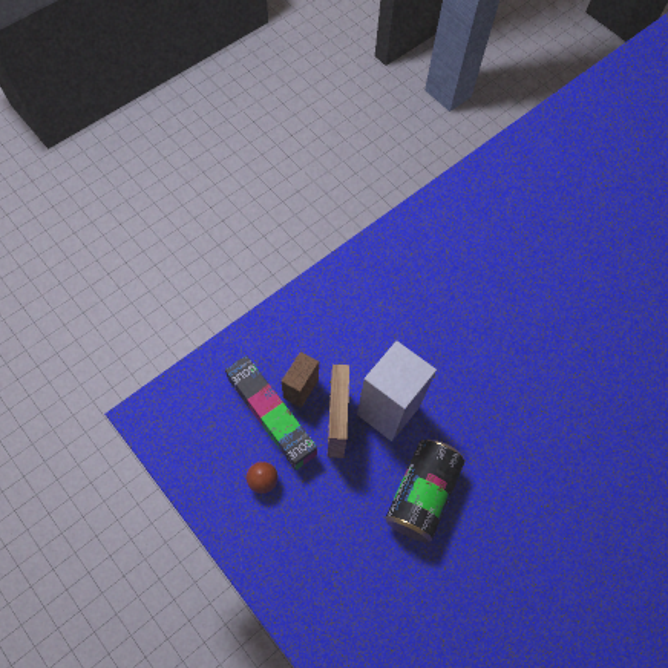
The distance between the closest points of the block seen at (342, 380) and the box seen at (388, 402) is 17 millimeters.
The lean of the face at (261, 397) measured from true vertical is 90°.
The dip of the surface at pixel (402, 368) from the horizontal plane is 0°.
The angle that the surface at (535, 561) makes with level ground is 0°.
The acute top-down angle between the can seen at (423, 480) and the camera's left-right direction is 64°.
